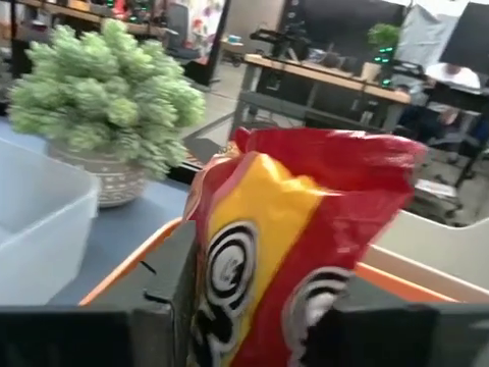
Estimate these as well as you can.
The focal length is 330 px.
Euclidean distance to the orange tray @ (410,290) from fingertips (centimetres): 9.9
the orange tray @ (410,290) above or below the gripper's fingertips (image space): below
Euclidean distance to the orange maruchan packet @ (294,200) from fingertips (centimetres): 5.0
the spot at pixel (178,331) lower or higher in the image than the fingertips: lower
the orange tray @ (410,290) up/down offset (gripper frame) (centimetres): down 4.3
